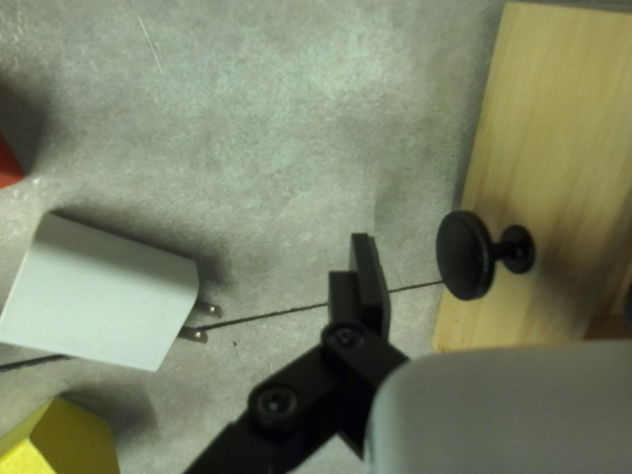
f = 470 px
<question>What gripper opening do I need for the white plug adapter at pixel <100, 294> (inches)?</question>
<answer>Approximately 2.0in</answer>
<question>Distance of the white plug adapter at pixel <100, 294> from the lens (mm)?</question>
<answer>Approximately 146mm</answer>
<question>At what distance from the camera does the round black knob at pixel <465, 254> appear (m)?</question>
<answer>Approximately 0.164m</answer>
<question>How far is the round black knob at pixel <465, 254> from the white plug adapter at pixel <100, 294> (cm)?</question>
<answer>Approximately 12.2cm</answer>
